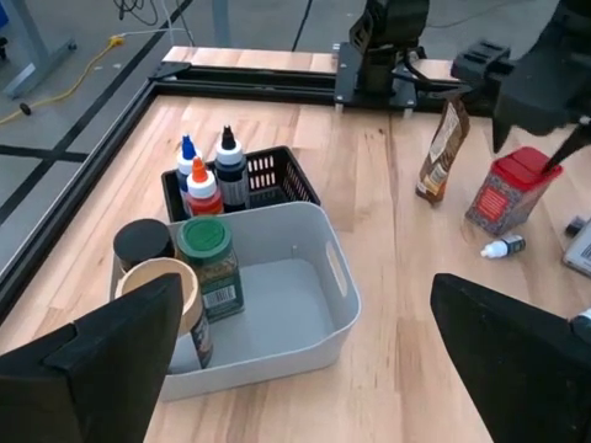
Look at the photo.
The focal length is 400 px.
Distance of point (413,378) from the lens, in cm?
35.1 cm.
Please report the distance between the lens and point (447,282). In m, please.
0.102 m.
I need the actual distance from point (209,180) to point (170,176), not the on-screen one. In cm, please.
8.5 cm.
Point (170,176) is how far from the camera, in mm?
439 mm.
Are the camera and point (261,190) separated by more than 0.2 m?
Yes.
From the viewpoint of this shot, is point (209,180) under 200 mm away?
No.
